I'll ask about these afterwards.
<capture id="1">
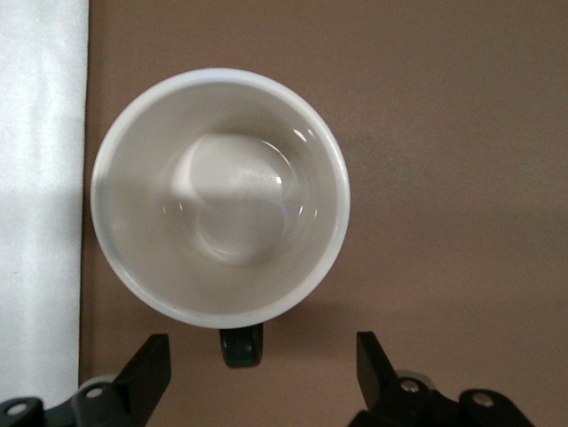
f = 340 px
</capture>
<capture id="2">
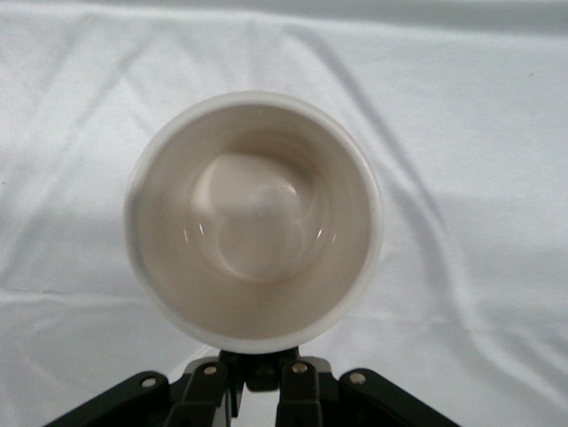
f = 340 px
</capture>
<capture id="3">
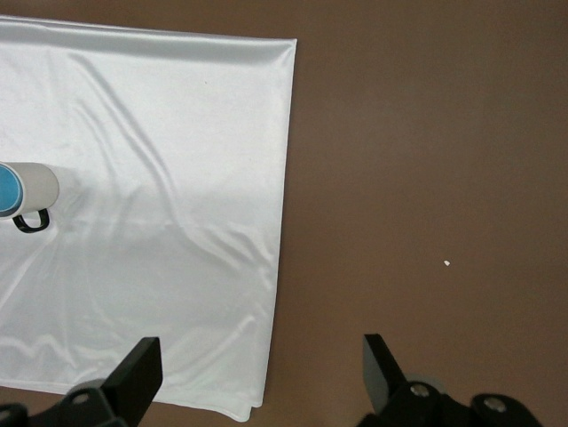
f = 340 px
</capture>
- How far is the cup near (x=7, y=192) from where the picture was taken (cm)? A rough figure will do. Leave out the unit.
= 54
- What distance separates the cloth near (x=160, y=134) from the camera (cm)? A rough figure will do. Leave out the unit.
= 61
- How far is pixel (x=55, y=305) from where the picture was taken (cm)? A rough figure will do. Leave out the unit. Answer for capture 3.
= 67
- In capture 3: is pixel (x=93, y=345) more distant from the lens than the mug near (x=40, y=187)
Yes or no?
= Yes.
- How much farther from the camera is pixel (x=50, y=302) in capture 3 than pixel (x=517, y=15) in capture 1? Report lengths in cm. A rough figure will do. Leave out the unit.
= 46
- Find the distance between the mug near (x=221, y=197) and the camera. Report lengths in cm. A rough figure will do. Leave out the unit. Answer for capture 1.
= 21
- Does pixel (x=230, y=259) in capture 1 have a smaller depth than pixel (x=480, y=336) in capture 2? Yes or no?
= Yes.
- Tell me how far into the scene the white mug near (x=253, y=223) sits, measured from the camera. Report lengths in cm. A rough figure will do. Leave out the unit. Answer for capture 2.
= 21
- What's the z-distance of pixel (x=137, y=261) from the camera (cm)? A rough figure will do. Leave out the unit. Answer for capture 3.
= 65
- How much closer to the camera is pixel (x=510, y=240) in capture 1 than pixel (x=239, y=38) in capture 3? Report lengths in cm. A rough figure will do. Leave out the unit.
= 35
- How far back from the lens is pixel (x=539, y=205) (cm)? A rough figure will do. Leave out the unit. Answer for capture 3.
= 59
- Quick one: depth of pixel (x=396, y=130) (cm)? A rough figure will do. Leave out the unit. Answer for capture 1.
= 21
